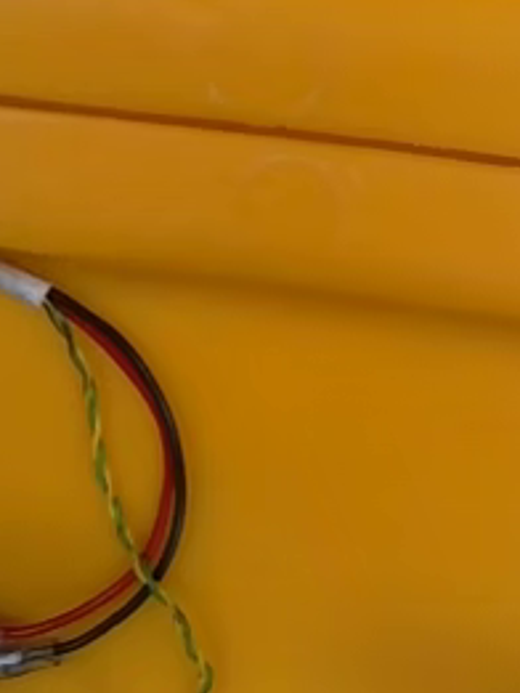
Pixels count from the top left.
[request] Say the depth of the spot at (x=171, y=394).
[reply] From where the picture was taken, the spot at (x=171, y=394) is about 178 mm away.
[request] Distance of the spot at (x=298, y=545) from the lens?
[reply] The spot at (x=298, y=545) lies at roughly 182 mm from the camera.
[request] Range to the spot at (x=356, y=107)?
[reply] The spot at (x=356, y=107) lies at roughly 103 mm from the camera.
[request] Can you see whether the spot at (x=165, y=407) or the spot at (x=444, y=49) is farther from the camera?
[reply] Comparing the spot at (x=444, y=49) and the spot at (x=165, y=407), the more distant object is the spot at (x=165, y=407).
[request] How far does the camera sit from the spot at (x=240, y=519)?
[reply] The estimated depth of the spot at (x=240, y=519) from the camera is 182 mm.
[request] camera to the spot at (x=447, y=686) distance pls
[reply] The spot at (x=447, y=686) sits 186 mm from the camera.
